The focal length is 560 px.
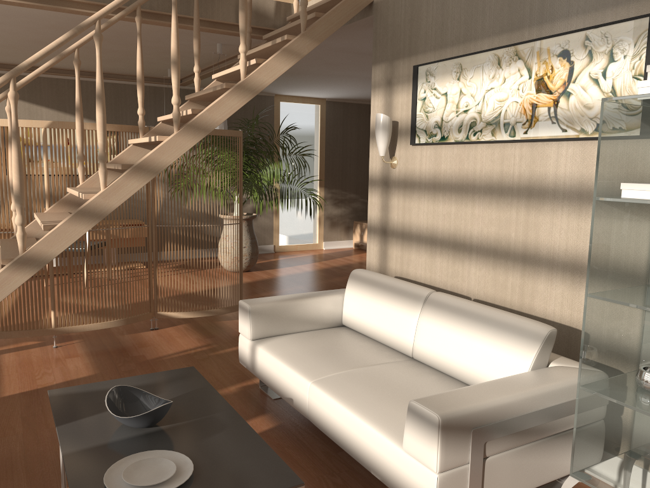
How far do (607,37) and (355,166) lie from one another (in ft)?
22.9

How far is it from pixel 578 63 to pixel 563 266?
3.05ft

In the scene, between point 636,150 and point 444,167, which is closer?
point 636,150

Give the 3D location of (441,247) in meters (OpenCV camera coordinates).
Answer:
(0.70, 0.02, 3.41)

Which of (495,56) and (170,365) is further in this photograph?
(170,365)

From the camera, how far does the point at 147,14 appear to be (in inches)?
165

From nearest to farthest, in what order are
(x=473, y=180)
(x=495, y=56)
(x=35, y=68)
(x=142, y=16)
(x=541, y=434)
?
(x=541, y=434)
(x=495, y=56)
(x=473, y=180)
(x=142, y=16)
(x=35, y=68)

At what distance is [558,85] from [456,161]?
0.76m

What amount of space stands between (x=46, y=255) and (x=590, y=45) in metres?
2.89

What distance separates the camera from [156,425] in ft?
7.60

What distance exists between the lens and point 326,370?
2714 millimetres

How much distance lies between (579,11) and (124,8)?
3.09m

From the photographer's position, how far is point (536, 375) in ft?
7.19

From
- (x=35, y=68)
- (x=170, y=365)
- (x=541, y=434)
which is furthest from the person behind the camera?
(x=35, y=68)

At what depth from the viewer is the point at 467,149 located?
317 cm

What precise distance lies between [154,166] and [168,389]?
131 cm

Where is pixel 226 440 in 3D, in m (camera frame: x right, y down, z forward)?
(-0.38, 0.77, 2.21)

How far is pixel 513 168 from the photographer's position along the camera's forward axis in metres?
2.90

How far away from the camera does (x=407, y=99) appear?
3.61m

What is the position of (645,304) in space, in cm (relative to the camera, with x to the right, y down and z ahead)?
(99, 19, 174)

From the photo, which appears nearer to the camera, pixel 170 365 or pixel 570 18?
pixel 570 18

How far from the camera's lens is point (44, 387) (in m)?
3.43

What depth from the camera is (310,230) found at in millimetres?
9072
